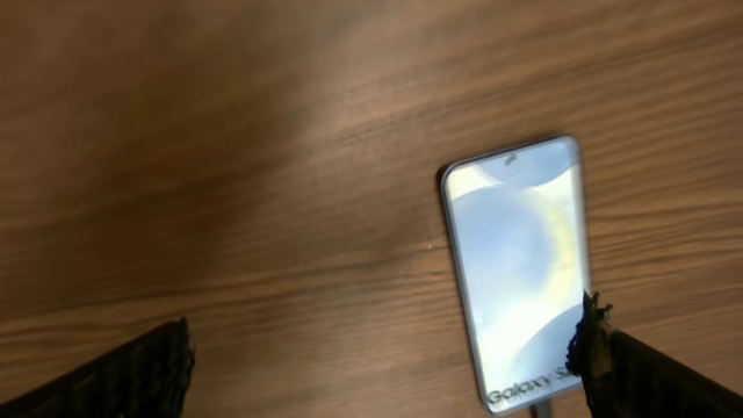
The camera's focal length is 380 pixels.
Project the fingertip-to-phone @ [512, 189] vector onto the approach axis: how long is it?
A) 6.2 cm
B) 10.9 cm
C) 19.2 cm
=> B
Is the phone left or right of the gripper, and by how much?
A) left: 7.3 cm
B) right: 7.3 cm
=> B
